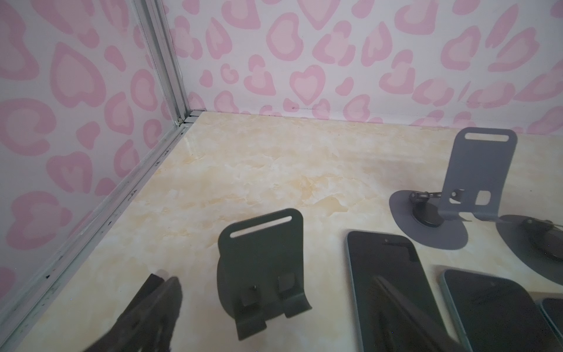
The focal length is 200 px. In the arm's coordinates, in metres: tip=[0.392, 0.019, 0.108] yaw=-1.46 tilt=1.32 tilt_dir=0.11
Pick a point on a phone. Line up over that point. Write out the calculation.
Phone: at (499, 321)
Spot straight below the gripper: (271, 342)
Gap right in the picture ≈ 0.193 m
Gap up in the picture ≈ 0.011 m
Picture right, in the arm's axes = (cos(yaw), sin(yaw)) = (cos(-1.46), sin(-1.46)) = (0.111, -0.994)
Picture up, in the arm's axes = (-sin(yaw), cos(yaw)) = (0.994, 0.111)
Move = gap right × picture right + gap up × picture up = 0.193 × (0.111, -0.994) + 0.011 × (0.994, 0.111) = (0.032, -0.191) m
New position = tip + move = (0.392, 0.019) + (0.032, -0.191) = (0.424, -0.172) m
Length of the move = √(0.032² + (-0.191)²) = 0.194 m
Lined up to begin with (within 0.02 m)? 0.194 ≥ 0.02, so no
